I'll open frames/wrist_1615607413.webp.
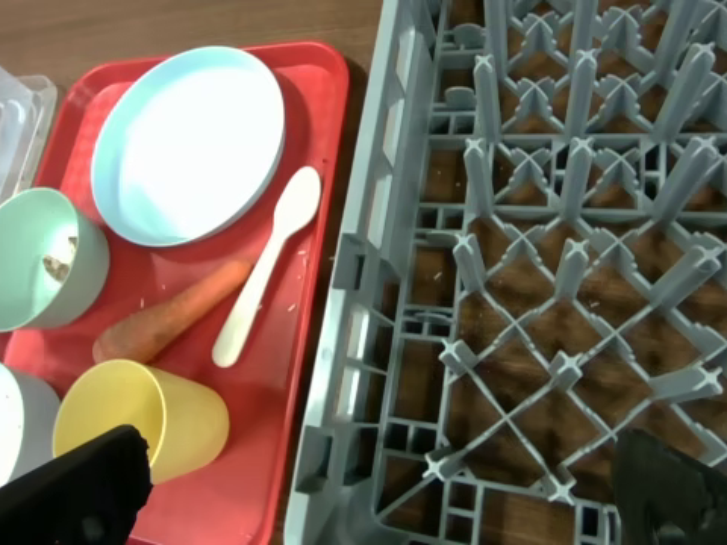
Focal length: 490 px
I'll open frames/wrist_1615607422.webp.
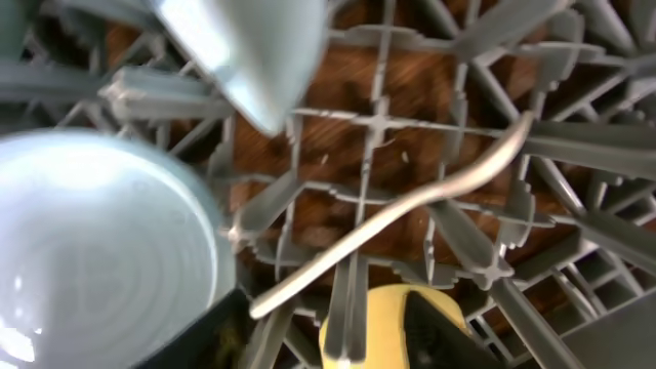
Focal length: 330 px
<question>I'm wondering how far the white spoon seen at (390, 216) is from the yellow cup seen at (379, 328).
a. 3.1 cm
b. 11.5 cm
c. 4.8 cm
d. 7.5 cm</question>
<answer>c</answer>
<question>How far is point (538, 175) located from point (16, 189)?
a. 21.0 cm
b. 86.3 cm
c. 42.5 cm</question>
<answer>a</answer>
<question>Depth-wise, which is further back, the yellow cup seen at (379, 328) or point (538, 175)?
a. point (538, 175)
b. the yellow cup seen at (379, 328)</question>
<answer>a</answer>
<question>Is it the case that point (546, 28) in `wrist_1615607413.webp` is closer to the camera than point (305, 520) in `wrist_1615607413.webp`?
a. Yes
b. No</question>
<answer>b</answer>
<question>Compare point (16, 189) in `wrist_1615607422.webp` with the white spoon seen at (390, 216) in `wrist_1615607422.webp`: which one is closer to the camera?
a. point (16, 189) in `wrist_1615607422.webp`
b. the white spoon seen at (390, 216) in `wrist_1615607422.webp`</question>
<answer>a</answer>
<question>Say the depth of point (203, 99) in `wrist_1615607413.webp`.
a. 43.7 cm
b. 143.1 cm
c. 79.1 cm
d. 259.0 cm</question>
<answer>a</answer>
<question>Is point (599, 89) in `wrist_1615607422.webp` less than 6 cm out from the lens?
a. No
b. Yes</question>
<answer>a</answer>
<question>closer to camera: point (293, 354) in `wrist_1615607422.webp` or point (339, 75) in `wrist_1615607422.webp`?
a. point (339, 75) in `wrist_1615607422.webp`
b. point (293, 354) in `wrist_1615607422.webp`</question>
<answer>a</answer>
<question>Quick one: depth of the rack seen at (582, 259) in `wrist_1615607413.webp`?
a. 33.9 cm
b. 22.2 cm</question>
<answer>b</answer>
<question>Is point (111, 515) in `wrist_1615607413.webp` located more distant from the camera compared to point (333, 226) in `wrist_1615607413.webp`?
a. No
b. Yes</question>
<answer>a</answer>
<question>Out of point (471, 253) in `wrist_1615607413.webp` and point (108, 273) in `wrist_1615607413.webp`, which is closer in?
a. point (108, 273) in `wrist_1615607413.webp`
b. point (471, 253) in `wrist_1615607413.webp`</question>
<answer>b</answer>
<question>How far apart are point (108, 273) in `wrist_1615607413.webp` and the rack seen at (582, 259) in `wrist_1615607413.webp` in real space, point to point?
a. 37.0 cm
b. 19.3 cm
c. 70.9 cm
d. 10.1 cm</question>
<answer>a</answer>
